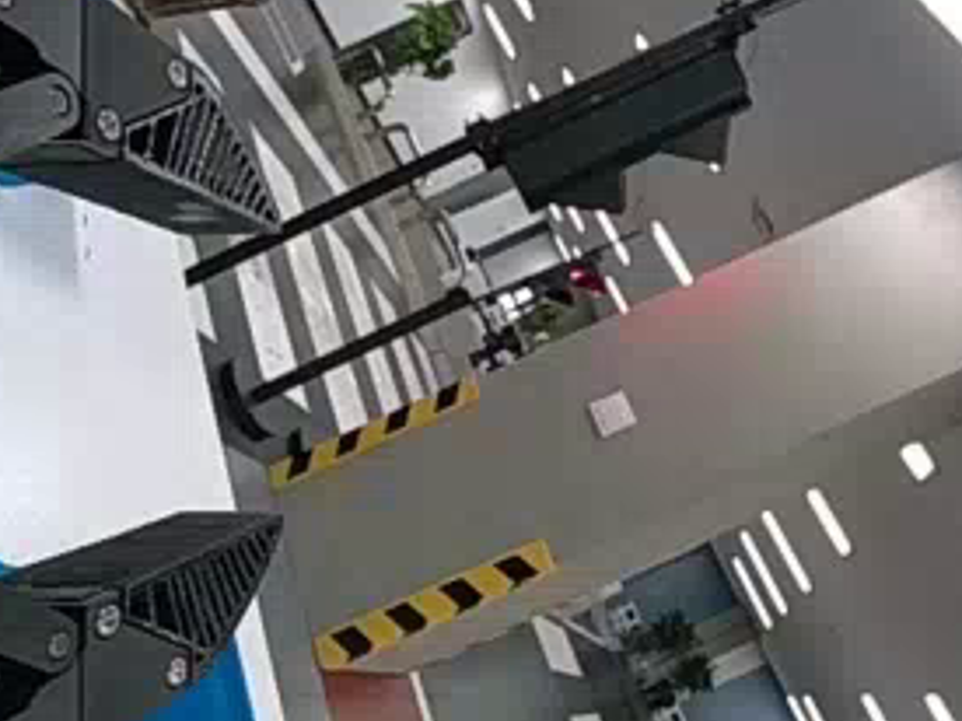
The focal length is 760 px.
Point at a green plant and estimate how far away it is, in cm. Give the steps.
Pixel: (432, 29)
Edges: (421, 73), (435, 5)
Apparent span = sqrt((435 - 421)^2 + (73 - 5)^2) = 69 px
Physical span ≈ 65.0 cm
Depth = focal length * physical span / apparent span = 760 * 65.0 / 69 = 715.9 cm
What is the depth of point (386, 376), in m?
5.081
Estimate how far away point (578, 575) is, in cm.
262.1
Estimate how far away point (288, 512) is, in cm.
259.1
